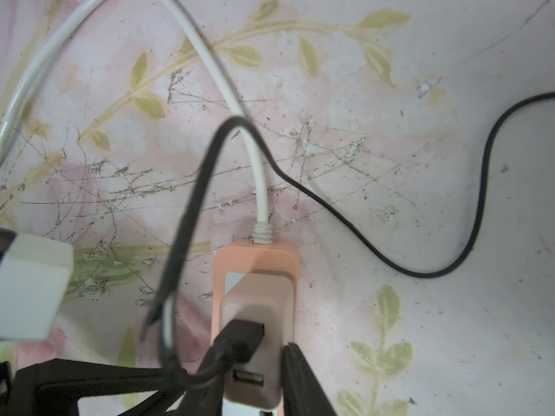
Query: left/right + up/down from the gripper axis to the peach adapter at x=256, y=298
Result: right by 0.2 cm, up by 2.1 cm
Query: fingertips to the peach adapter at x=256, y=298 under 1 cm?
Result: no
